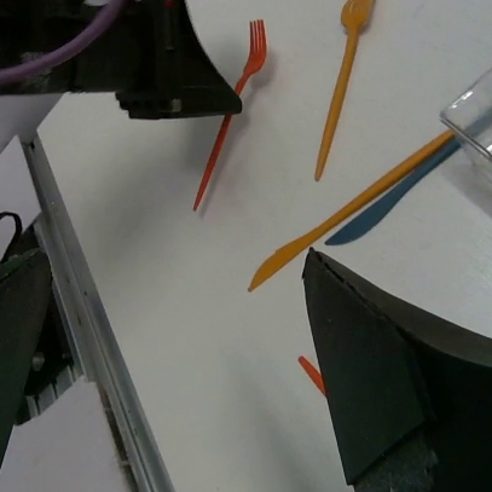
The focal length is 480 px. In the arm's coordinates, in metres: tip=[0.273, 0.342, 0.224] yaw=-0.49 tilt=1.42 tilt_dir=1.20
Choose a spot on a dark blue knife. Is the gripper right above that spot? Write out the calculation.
Dark blue knife: pixel (403, 192)
Spot straight below the gripper: (387, 361)
Gap right in the picture ≈ 0.032 m
Gap up in the picture ≈ 0.108 m
Picture right, in the arm's axes = (cos(yaw), sin(yaw)) = (cos(-0.49), sin(-0.49)) = (0.882, -0.471)
Picture up, in the arm's axes = (-sin(yaw), cos(yaw)) = (0.471, 0.882)
Move = gap right * picture right + gap up * picture up = 0.032 * (0.882, -0.471) + 0.108 * (0.471, 0.882) = (0.079, 0.080) m
Target = tip + move = (0.273, 0.342) + (0.079, 0.080) = (0.352, 0.422) m
Length of the move = sqrt(0.079^2 + 0.080^2) = 0.112 m
Lined up (within 0.02 m)? 0.112 >= 0.02, so no
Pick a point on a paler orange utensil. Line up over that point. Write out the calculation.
Paler orange utensil: pixel (342, 75)
Spot straight below the gripper: (387, 361)
Gap right in the picture ≈ 0.008 m (measured parallel to the ground, though from here the point appears left of the landing spot)
Gap up in the picture ≈ 0.223 m
Picture right, in the arm's axes = (cos(yaw), sin(yaw)) = (cos(-0.49), sin(-0.49)) = (0.882, -0.471)
Picture up, in the arm's axes = (-sin(yaw), cos(yaw)) = (0.471, 0.882)
Move = gap right * picture right + gap up * picture up = 0.008 * (0.882, -0.471) + 0.223 * (0.471, 0.882) = (0.112, 0.193) m
Target = tip + move = (0.273, 0.342) + (0.112, 0.193) = (0.385, 0.535) m
Length of the move = sqrt(0.112^2 + 0.193^2) = 0.223 m
Lined up to begin with (within 0.02 m)? 0.223 >= 0.02, so no
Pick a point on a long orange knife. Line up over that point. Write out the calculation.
Long orange knife: pixel (360, 206)
Spot straight below the gripper: (387, 361)
Gap right in the picture ≈ 0.002 m
Gap up in the picture ≈ 0.107 m
Picture right, in the arm's axes = (cos(yaw), sin(yaw)) = (cos(-0.49), sin(-0.49)) = (0.882, -0.471)
Picture up, in the arm's axes = (-sin(yaw), cos(yaw)) = (0.471, 0.882)
Move = gap right * picture right + gap up * picture up = 0.002 * (0.882, -0.471) + 0.107 * (0.471, 0.882) = (0.052, 0.093) m
Target = tip + move = (0.273, 0.342) + (0.052, 0.093) = (0.325, 0.435) m
Length of the move = sqrt(0.052^2 + 0.093^2) = 0.107 m
Lined up to begin with (within 0.02 m)? 0.107 >= 0.02, so no
